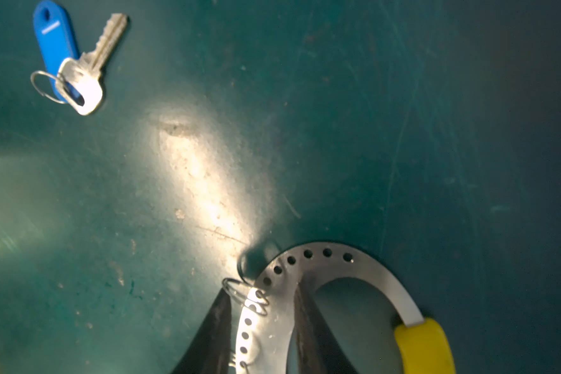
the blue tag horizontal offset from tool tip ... 0.110 metres to the left.
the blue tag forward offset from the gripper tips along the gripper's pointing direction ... 0.070 metres.
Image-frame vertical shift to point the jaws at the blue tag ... Up.
